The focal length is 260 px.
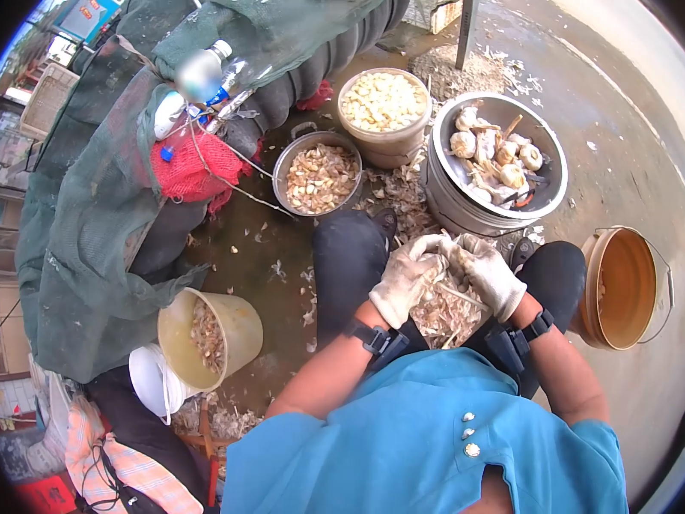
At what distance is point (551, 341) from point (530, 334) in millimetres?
33

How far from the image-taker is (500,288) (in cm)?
28.5

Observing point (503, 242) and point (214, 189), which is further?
point (503, 242)

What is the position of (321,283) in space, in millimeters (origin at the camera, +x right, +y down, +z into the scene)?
(-34, 41, 411)

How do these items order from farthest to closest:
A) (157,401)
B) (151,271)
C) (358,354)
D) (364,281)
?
(157,401)
(151,271)
(364,281)
(358,354)

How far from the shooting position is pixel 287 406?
1.006 ft

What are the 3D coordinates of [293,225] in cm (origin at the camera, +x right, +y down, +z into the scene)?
(-17.5, -11.5, 92.9)

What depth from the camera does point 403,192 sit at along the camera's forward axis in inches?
32.60

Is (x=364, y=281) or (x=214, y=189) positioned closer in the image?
(x=364, y=281)

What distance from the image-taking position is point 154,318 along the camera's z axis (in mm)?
677

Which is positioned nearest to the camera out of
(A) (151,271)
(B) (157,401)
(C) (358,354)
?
(C) (358,354)

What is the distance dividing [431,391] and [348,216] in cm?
27.4

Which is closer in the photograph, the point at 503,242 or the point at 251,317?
the point at 503,242

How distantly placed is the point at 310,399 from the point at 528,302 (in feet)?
1.015

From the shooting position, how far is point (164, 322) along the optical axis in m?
0.711

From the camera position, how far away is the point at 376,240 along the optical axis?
1.360 feet

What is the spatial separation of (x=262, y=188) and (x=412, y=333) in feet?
2.643

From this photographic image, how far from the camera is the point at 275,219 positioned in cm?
93.7

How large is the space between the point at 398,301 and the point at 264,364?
0.751 meters

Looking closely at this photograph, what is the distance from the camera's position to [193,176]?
407mm

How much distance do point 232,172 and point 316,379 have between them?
36.9 centimetres

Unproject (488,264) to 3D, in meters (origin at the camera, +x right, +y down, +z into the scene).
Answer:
(0.189, 0.009, 0.303)

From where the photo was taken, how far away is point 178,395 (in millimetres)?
675
